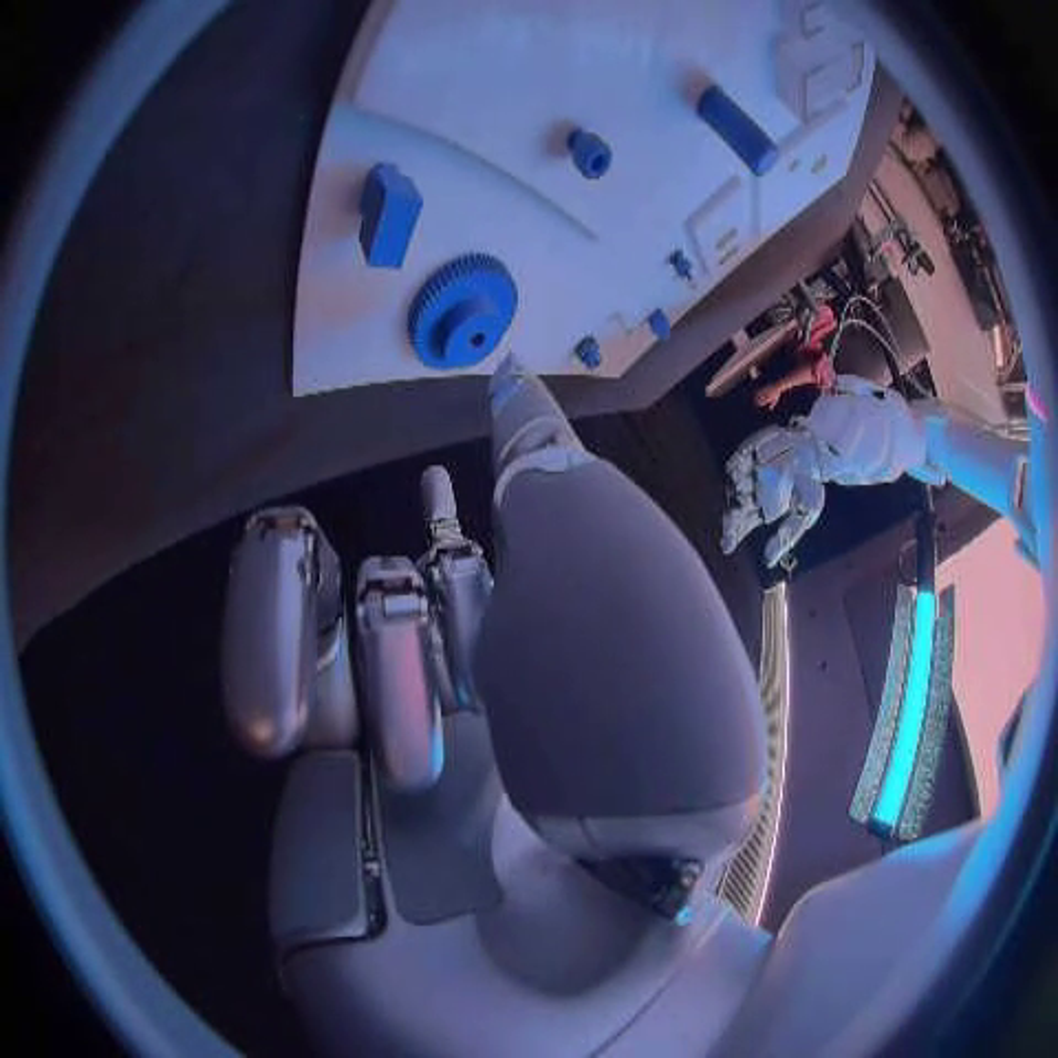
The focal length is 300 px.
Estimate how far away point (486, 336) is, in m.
0.15
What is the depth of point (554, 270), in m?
0.16
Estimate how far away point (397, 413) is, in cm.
21.7
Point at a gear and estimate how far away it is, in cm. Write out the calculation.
Location: (461, 314)
Edges: (419, 354), (505, 269)
Size in the image = √((505 − 419)² + (354 − 269)²) = 121 px
Actual size ≈ 5.7 cm
Depth = focal length × actual size / size in the image = 300 × 5.7 / 121 = 14.1 cm
